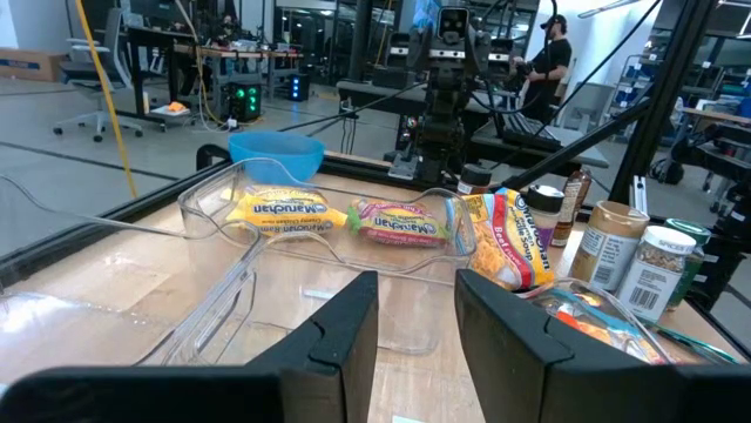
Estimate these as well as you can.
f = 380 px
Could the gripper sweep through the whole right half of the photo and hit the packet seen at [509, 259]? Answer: yes
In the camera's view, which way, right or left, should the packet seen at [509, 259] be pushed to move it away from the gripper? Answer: right
